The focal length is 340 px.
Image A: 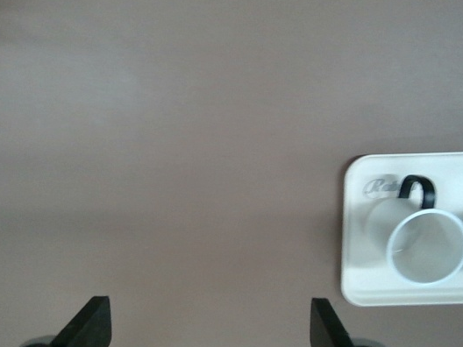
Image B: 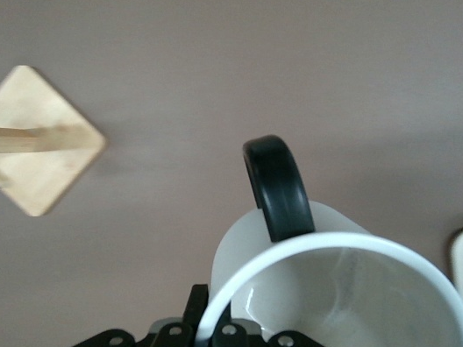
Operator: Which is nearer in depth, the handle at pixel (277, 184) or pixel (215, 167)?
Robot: The handle at pixel (277, 184).
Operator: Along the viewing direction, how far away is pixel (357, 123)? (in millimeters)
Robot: 475mm.
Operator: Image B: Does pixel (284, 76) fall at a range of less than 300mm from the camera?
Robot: No.
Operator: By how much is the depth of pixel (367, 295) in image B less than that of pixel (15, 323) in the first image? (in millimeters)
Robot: 341mm.
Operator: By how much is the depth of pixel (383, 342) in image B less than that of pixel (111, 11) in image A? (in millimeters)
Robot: 285mm.
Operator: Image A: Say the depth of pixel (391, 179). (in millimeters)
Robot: 462mm.
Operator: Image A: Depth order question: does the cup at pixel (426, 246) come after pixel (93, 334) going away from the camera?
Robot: Yes.
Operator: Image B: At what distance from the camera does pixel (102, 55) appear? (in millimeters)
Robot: 482mm.
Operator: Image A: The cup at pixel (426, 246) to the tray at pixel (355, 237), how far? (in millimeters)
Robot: 91mm.
